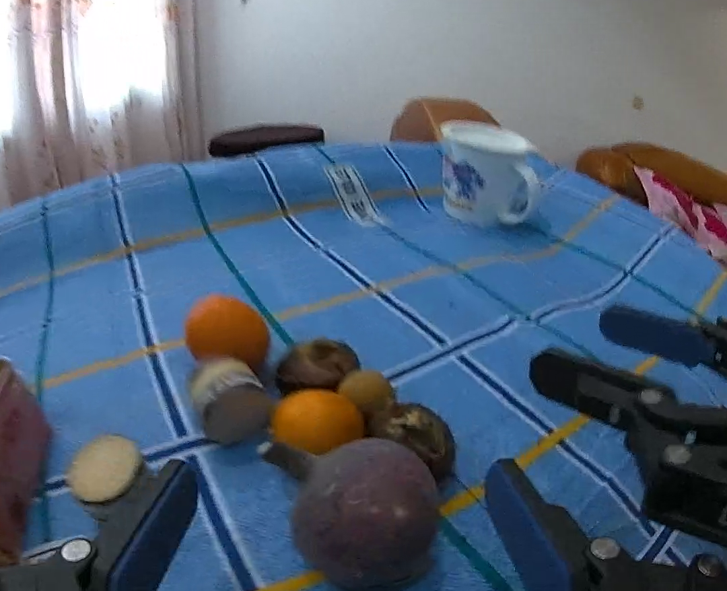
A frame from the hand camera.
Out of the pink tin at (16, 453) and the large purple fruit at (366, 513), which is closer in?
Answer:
large purple fruit
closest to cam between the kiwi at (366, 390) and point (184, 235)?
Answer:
kiwi at (366, 390)
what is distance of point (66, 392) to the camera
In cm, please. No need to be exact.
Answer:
19
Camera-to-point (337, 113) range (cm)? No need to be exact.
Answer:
231
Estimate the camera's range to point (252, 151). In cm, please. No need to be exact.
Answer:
189
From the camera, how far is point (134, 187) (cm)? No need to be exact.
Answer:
35
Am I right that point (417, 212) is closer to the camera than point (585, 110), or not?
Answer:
Yes
